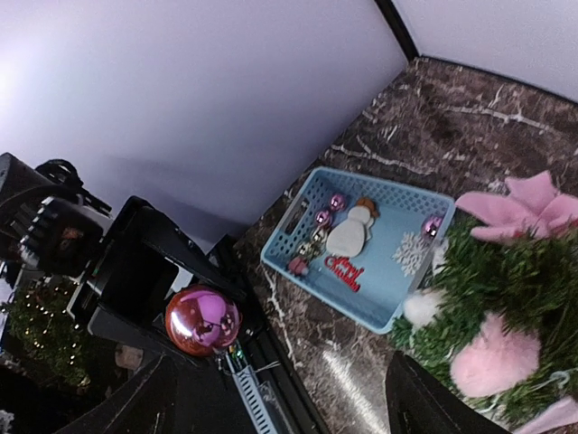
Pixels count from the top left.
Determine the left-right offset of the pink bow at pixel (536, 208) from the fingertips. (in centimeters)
right: 18.3
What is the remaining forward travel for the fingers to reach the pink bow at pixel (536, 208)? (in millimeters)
94
